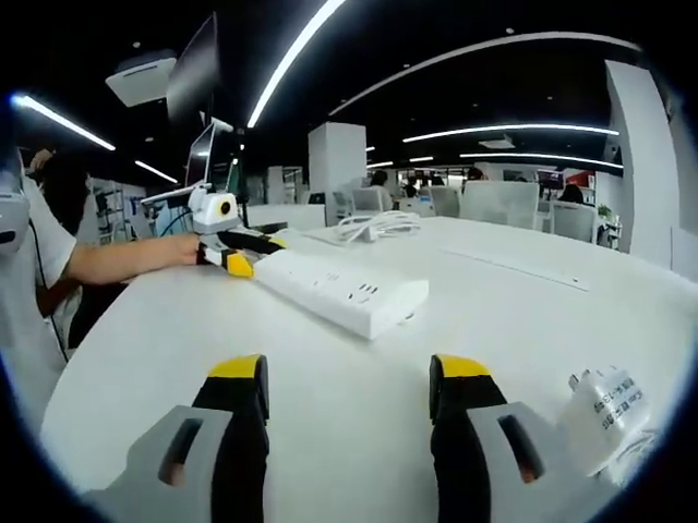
1. Depth reading at pixel <297, 219>?
238.2 centimetres
2. closest to cam between pixel <216, 238> and pixel <480, 229>?
pixel <216, 238>
3. From this vantage point, how far off is pixel <211, 350>?
15.5 centimetres
4. I want to know how far pixel <221, 360> is from the camera.
14.5 centimetres
5. What's the distance from my viewpoint to pixel <277, 106>?
369.4 centimetres
